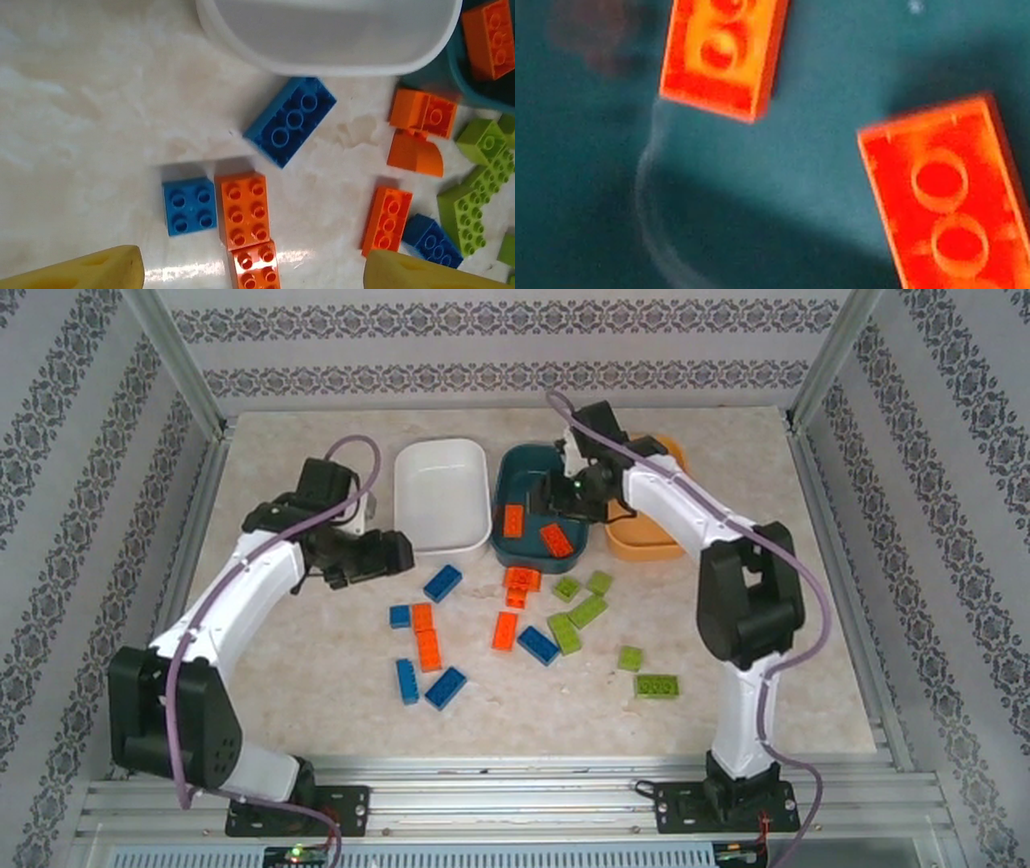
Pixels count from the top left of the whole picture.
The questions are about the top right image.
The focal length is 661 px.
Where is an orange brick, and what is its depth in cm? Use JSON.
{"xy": [959, 208], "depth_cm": 15.5}
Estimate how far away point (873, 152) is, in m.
0.162
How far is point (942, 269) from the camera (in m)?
0.157
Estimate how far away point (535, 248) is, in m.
0.180
